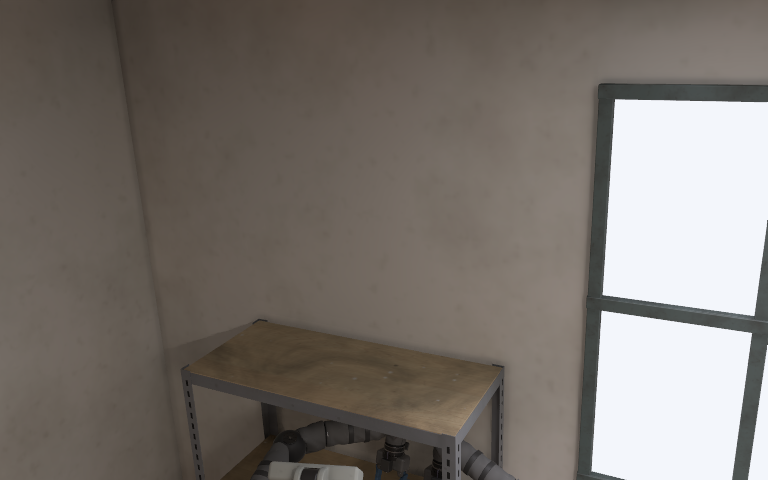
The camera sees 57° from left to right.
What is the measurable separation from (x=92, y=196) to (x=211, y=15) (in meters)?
0.743

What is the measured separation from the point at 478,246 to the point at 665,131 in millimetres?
594

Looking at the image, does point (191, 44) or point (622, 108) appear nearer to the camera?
point (622, 108)

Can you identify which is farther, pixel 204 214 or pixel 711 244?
pixel 204 214

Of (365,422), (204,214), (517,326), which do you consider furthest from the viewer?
(204,214)

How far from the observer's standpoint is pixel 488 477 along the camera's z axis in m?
1.950

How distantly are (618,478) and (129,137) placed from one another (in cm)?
196.9

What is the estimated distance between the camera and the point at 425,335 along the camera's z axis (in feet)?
7.233

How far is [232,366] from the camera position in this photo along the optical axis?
2164 millimetres

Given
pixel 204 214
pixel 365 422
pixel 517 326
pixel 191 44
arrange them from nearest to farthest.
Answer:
pixel 365 422
pixel 517 326
pixel 191 44
pixel 204 214

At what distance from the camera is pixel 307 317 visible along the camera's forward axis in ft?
7.881

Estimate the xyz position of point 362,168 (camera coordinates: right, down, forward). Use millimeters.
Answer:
(-65, -217, 2130)

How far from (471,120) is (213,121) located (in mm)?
907

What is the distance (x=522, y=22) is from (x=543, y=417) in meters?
1.133

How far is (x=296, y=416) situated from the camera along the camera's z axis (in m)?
2.565

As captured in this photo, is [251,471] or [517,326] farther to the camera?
[251,471]

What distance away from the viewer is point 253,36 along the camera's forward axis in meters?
2.168

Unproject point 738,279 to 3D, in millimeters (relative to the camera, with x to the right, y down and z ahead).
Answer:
(872, 97, 1730)

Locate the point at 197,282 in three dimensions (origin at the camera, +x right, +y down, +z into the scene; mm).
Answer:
(-688, 157, 2593)

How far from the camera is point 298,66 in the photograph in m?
2.127

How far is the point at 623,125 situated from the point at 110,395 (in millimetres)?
1987

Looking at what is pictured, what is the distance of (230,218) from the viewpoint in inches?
95.61

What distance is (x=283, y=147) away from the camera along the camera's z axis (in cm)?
223.9
